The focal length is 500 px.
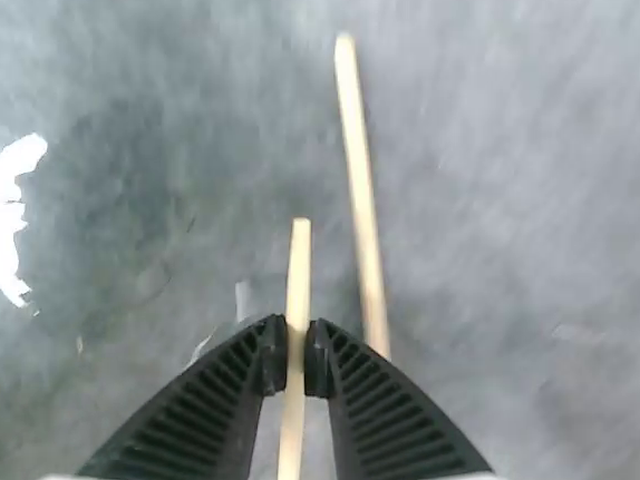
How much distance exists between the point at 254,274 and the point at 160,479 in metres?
0.082

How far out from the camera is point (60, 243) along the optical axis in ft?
0.510

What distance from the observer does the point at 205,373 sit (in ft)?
0.339

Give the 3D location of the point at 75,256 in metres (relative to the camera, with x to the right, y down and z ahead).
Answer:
(-0.074, 0.005, 0.156)

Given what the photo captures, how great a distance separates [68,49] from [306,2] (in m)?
0.071

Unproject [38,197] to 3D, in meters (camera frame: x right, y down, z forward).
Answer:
(-0.084, -0.013, 0.154)

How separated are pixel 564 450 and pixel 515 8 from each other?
0.140 metres

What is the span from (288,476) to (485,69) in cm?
13.2

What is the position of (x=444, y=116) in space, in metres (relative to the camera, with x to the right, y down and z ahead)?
(0.038, -0.038, 0.153)

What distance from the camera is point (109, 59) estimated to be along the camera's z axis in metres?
0.152

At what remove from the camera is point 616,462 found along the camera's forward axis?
16.2 centimetres

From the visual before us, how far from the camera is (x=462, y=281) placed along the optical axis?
157 millimetres

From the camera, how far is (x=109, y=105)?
15.3 centimetres

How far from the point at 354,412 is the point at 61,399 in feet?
0.352

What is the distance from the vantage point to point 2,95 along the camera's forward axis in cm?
15.2

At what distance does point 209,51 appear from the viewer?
152mm

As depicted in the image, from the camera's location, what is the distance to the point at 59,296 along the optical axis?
15.6 cm
